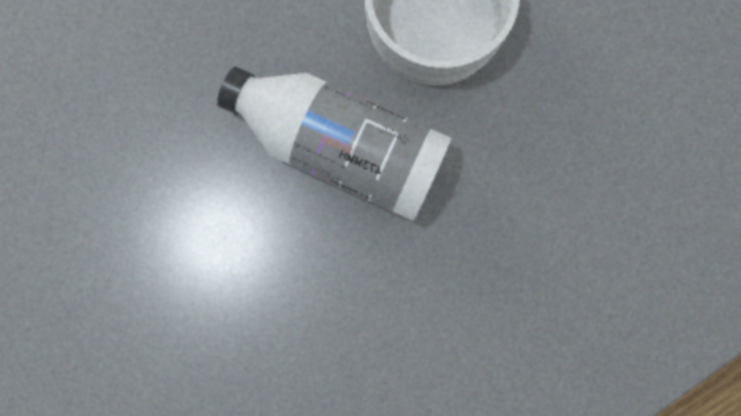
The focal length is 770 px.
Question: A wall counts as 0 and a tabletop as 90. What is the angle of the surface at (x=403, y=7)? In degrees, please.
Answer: Around 90°.

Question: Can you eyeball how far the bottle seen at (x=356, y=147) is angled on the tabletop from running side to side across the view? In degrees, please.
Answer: Around 25°.

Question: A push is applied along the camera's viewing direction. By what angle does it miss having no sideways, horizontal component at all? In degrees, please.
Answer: Around 6°.

